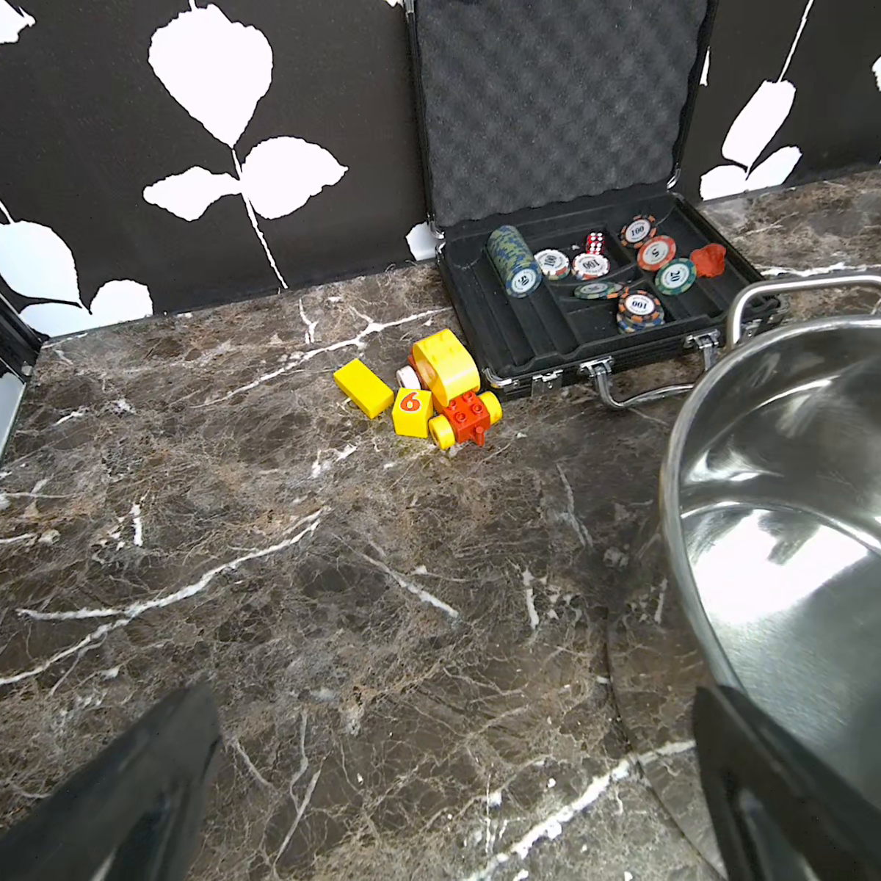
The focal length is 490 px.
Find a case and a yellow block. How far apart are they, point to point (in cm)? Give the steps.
Case: at (554, 86), depth ≈ 48.3 cm
Yellow block: at (363, 387), depth ≈ 45.9 cm
Difference across the image ≈ 33.2 cm
Depth difference = 48.3 − 45.9 = 2.4 cm
Straight-line distance = √(difference across the image² + depth difference²) = √(33.2² + 2.4²) = 33.3 cm
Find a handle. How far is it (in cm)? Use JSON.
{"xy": [843, 280], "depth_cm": 27.4}
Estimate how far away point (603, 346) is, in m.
0.440
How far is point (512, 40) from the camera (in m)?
0.448
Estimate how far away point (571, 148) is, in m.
0.528
